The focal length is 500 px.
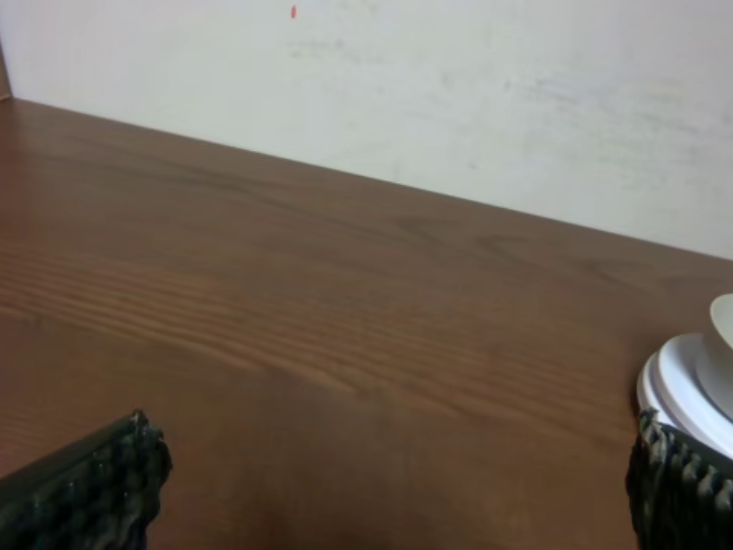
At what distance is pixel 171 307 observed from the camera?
36.4 centimetres

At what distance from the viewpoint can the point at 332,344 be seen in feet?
1.167

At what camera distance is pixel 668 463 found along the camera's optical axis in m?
0.083

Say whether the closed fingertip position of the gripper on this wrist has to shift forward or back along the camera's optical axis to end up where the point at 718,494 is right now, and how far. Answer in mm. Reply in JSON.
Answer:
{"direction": "back", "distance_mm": 25}

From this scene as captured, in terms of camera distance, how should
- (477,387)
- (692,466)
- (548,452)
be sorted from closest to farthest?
(692,466) < (548,452) < (477,387)

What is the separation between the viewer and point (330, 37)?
545mm

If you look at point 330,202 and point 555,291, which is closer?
point 555,291

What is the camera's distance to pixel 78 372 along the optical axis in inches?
12.01

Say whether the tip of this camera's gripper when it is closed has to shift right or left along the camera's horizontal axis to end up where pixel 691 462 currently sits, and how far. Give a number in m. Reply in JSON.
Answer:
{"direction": "right", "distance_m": 0.047}

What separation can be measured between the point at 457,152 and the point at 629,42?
210 millimetres

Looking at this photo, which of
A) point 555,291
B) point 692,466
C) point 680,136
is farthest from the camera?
point 680,136

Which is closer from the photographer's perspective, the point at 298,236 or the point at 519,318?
the point at 519,318

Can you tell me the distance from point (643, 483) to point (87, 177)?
0.547 metres

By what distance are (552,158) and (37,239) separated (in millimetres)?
512

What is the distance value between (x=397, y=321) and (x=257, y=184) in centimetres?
25.8

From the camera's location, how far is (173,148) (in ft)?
1.962

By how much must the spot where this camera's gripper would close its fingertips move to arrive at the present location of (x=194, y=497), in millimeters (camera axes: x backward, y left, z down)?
(-154, 90, 76)

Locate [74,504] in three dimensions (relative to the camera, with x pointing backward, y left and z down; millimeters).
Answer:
(-77, 44, 34)

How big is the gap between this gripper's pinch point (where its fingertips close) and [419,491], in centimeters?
19.2

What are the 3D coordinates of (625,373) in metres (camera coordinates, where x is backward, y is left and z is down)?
(-0.373, -0.202, 0.077)

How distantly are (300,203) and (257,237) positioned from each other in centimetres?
8.5

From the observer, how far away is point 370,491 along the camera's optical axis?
26.3 centimetres

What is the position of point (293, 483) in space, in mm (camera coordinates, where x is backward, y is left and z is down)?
(-262, 38, 109)

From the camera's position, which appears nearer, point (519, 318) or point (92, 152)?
point (519, 318)

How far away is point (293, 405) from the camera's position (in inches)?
12.01

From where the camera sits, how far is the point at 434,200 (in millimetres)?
592

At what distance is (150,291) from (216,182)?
198 millimetres
